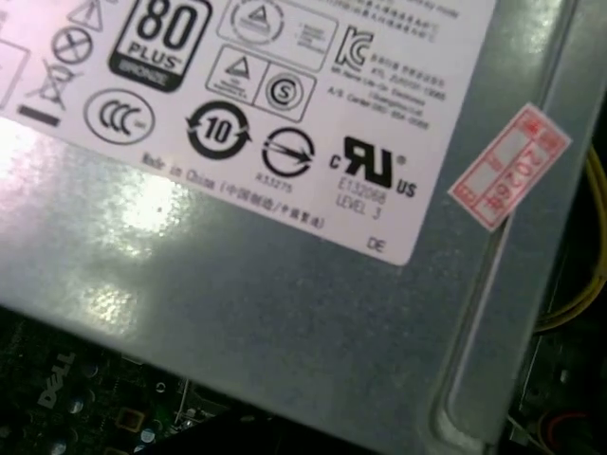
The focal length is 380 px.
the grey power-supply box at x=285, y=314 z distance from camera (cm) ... 4.1
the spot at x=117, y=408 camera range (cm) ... 17.4
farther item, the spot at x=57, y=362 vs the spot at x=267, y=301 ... spot at x=57, y=362
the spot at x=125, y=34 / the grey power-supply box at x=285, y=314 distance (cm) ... 3.7
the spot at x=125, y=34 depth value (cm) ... 4.3
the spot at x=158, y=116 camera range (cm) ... 4.3
